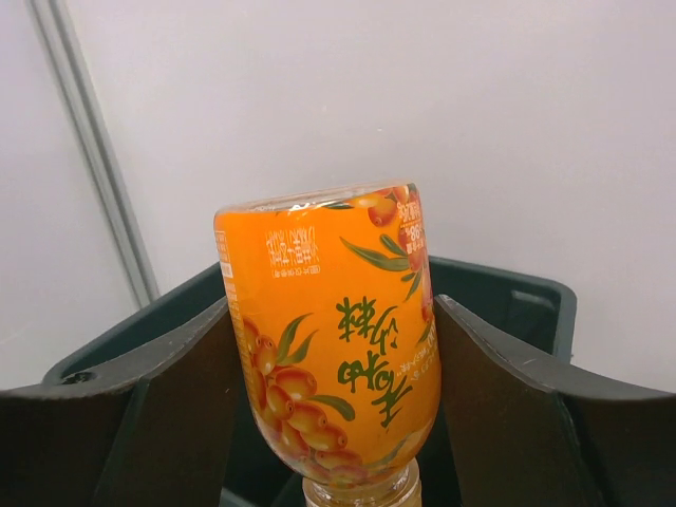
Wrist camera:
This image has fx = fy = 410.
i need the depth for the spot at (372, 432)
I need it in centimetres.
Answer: Around 11.0 cm.
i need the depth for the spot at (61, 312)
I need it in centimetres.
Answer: Around 56.2 cm.
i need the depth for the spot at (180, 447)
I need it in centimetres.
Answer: Around 8.8 cm.
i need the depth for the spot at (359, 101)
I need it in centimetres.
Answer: Around 36.2 cm.
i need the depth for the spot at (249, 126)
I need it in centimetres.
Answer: Around 43.1 cm.
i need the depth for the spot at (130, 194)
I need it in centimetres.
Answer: Around 58.3 cm.
